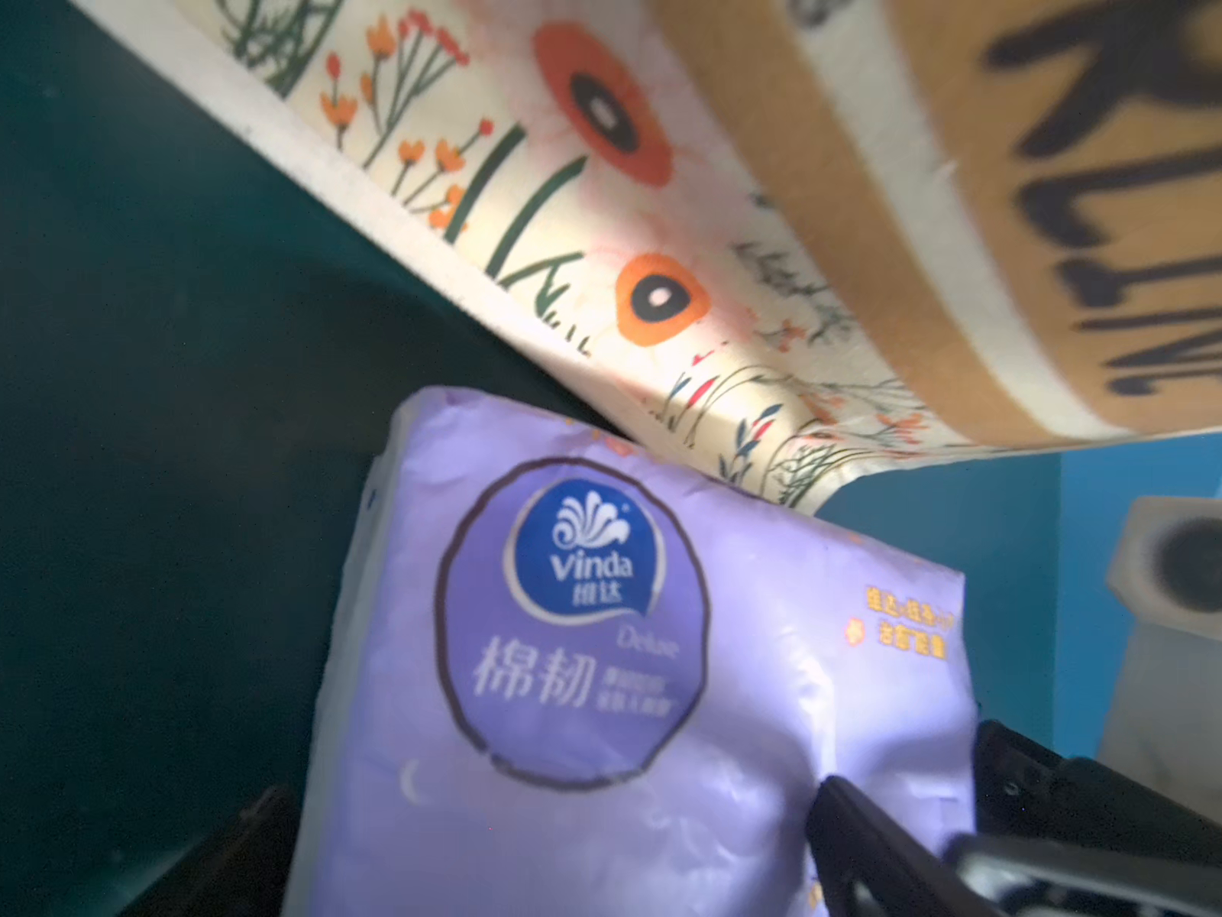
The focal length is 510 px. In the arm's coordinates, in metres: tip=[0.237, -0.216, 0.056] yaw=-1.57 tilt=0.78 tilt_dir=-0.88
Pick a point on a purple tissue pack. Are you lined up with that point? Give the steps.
Purple tissue pack: at (619, 651)
Spot straight below the gripper: (560, 763)
Offset right in the picture ≈ 0.001 m
Offset up in the picture ≈ 0.022 m
Picture right, in the arm's axes = (cos(yaw), sin(yaw)) = (cos(-1.57), sin(-1.57)) = (0.001, -1.000)
Picture up, in the arm's axes = (-sin(yaw), cos(yaw)) = (1.000, 0.001)
Move = offset right · picture right + offset up · picture up = 0.001 · (0.001, -1.000) + 0.022 · (1.000, 0.001) = (0.022, -0.001) m
New position = tip + move = (0.237, -0.216) + (0.022, -0.001) = (0.259, -0.217) m
Length of the move = √(0.022² + (-0.001)²) = 0.022 m
Lined up (within 0.02 m)? 0.022 ≥ 0.02, so no
